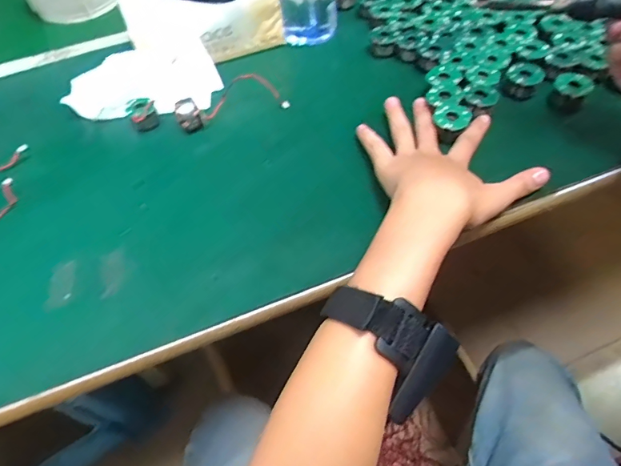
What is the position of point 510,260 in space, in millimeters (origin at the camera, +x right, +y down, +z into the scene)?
(461, 64, 1053)

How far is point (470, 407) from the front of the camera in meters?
0.905

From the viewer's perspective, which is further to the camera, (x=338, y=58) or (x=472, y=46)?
(x=338, y=58)

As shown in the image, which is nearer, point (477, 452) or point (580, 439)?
point (580, 439)

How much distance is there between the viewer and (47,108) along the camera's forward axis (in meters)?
0.465

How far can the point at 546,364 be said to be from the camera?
2.054 feet

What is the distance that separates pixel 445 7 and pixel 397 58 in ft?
0.338

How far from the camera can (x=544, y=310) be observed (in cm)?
114.2

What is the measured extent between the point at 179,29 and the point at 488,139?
332mm

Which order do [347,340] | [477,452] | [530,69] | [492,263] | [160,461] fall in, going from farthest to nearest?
1. [492,263]
2. [160,461]
3. [477,452]
4. [530,69]
5. [347,340]

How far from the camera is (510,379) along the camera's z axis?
1.960 ft

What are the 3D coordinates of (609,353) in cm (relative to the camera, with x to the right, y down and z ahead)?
(76.3, 30.7, 116.5)

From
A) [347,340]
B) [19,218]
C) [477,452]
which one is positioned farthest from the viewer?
[477,452]

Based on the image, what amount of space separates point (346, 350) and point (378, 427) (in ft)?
0.143

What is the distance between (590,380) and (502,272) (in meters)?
0.321

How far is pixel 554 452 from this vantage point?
0.489 metres

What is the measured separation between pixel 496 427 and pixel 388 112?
40.1 centimetres

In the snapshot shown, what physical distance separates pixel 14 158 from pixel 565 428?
0.635 metres

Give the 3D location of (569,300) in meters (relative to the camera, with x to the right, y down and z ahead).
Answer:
(0.632, 0.165, 1.114)

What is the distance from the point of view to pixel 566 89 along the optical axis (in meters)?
0.426

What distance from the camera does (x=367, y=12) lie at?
21.70 inches

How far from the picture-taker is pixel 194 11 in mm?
470

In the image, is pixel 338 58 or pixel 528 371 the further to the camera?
pixel 528 371
